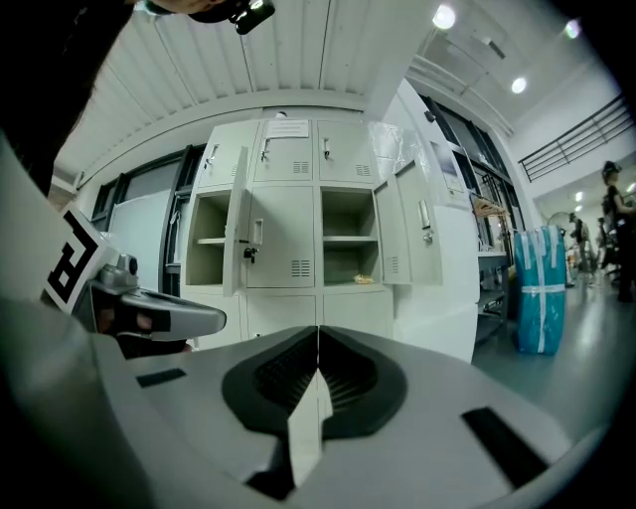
Measure the straight-line distance from the surface at (438,280) to the surface at (202,230).
[A] 163.9 cm
[B] 97.6 cm
B

The surface at (355,348): less than 5 cm from camera?
[A] No
[B] Yes
A

What's the camera's distance to the surface at (281,197)?
[A] 111.5 cm
[B] 210.0 cm
[C] 395.6 cm
[D] 59.2 cm
D

Estimate depth: the surface at (276,222).
[A] 85.4 cm
[B] 126.8 cm
[C] 57.5 cm
[D] 188.2 cm
C

Any idea how far the surface at (281,197) is from the surface at (317,270)?
[A] 77.3 cm
[B] 50.9 cm
[C] 22.1 cm
[D] 33.5 cm
D

Is the surface at (317,270) less than 30 cm from the camera?
[A] No
[B] Yes
A

Compute the norm of the vector from the surface at (350,289) to the surface at (276,222).
[A] 39.2 cm
[B] 242.9 cm
[C] 72.0 cm
[D] 132.2 cm
A

Of the two, the surface at (438,280) and the surface at (202,230), which is closest to the camera?
[A] the surface at (202,230)
[B] the surface at (438,280)
B

